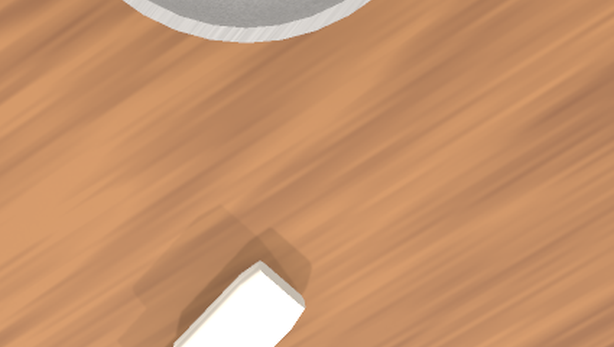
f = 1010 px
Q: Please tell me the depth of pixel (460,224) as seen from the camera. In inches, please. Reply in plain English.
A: Pixel (460,224) sits about 9.8 inches away.
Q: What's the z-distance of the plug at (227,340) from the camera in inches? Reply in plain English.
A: It's 9.5 inches away.
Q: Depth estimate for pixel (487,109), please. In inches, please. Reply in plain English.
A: It's 9.5 inches away.
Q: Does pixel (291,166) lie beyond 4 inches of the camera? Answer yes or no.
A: Yes
